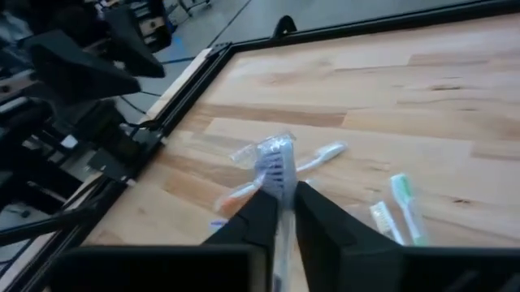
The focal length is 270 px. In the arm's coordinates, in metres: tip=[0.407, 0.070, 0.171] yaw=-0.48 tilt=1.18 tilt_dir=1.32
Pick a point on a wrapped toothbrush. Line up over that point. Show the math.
Wrapped toothbrush: at (276, 165)
Going straight down, the gripper lands at: (285, 192)
Gap right in the image ~ 0.005 m (measured parallel to the ground, though from here the point appears left of the landing spot)
Gap up in the image ~ -0.001 m
Image right, in the arm's axes = (cos(yaw), sin(yaw)) = (cos(-0.48), sin(-0.48)) = (0.887, -0.462)
Image up, in the arm's axes = (-sin(yaw), cos(yaw)) = (0.462, 0.887)
Move = gap right * image right + gap up * image up = 0.005 * (0.887, -0.462) + (-0.001) * (0.462, 0.887) = (0.004, -0.003) m
Goal = tip + move = (0.407, 0.070) + (0.004, -0.003) = (0.411, 0.067) m
Distance to move = sqrt(0.004**2 + (-0.003)**2) = 0.005 m
Lined up already (within 0.02 m)? 0.005 < 0.02, so yes
